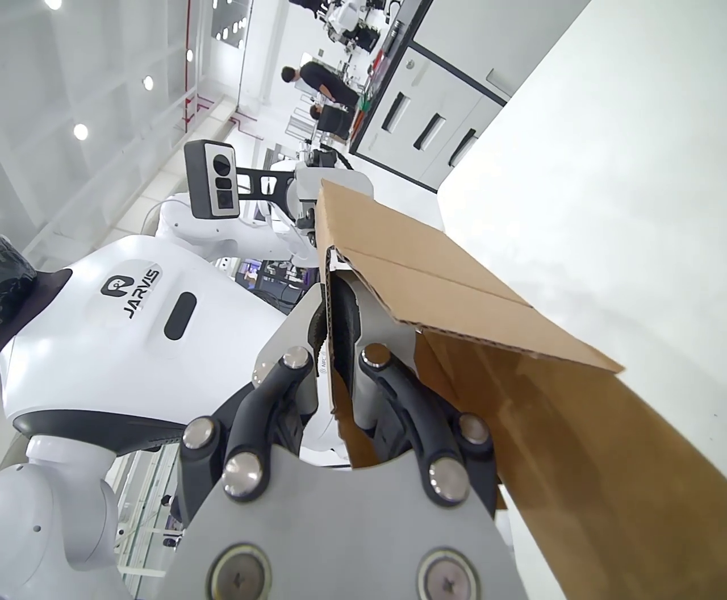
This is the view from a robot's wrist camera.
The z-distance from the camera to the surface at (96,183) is 3.74 m.
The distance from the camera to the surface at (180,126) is 5.06 m.
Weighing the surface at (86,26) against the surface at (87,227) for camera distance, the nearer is the surface at (86,26).
